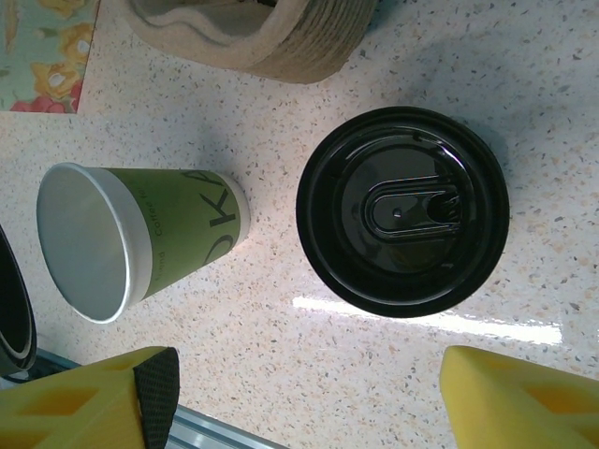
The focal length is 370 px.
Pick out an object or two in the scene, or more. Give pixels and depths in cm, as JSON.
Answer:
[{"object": "green cup", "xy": [140, 239], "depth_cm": 18.0}]

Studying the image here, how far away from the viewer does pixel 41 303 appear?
504mm

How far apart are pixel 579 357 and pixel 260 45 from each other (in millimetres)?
205

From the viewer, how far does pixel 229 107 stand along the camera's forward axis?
0.852ft

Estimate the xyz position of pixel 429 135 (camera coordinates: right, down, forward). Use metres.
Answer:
(0.051, -0.037, 0.145)

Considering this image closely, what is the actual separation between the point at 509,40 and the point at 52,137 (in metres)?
0.43

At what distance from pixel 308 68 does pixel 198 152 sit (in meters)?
0.15

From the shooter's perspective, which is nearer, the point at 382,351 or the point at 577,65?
the point at 577,65

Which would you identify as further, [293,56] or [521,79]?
[521,79]

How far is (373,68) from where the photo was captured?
20.2 cm

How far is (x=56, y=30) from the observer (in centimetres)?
30.0

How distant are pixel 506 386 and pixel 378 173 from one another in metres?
0.12

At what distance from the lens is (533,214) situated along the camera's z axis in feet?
0.58

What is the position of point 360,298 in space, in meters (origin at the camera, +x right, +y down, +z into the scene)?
(0.028, 0.033, 0.169)

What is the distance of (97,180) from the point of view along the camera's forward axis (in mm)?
177

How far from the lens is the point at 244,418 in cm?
32.5

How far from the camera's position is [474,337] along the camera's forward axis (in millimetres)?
204

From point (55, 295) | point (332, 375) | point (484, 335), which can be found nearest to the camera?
point (484, 335)
